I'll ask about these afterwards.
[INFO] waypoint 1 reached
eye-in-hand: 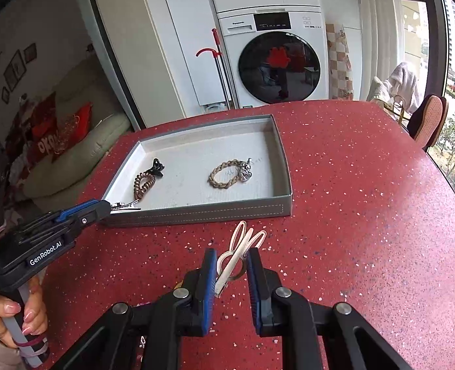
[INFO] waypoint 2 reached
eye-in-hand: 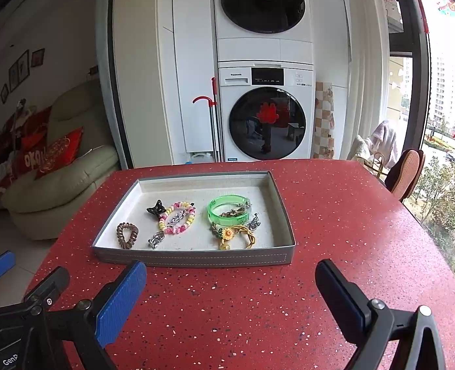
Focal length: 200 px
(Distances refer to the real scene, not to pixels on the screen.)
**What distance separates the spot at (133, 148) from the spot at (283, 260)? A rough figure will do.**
~42 inches

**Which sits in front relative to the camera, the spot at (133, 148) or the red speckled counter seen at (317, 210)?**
the red speckled counter seen at (317, 210)

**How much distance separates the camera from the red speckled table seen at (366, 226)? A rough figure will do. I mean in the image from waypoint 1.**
~8 inches

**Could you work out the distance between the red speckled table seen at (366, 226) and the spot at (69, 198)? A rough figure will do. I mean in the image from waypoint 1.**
~55 inches

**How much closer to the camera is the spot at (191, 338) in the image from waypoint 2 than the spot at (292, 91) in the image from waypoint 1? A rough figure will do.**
38 inches

